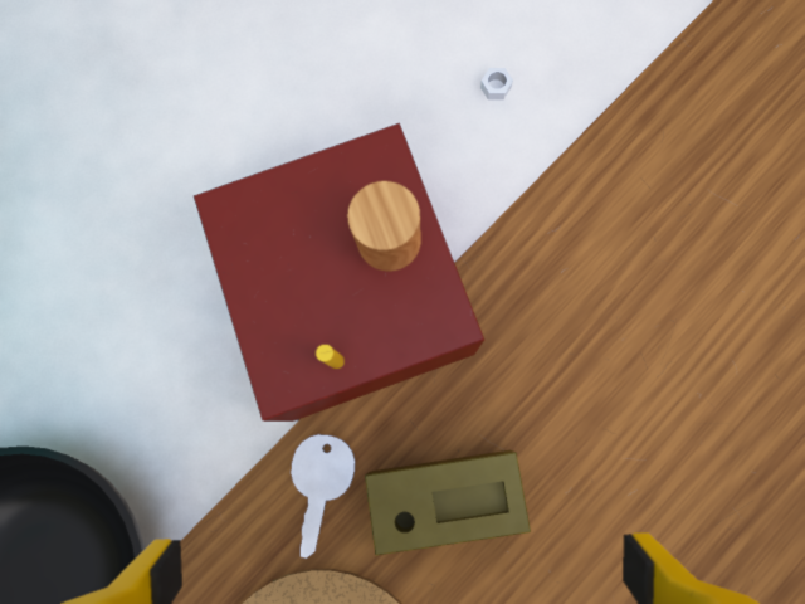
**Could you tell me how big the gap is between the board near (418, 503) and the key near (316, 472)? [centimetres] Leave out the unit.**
0.6

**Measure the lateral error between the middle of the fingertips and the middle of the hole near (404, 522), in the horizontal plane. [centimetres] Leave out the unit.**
0.5

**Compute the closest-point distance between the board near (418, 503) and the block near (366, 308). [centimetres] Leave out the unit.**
3.1

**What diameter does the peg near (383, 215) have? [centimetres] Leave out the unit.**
2.3

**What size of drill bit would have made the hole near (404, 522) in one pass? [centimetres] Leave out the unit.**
0.8

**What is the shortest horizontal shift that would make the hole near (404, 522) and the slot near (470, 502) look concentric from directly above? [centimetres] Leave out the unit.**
2.7

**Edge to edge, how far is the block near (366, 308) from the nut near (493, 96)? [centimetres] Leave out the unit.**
5.5

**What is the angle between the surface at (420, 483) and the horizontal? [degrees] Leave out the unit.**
0

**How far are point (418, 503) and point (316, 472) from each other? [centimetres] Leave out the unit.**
4.7

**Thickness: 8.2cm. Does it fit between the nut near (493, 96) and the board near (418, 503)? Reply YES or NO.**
YES.

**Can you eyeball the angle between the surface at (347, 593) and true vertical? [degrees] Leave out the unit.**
90

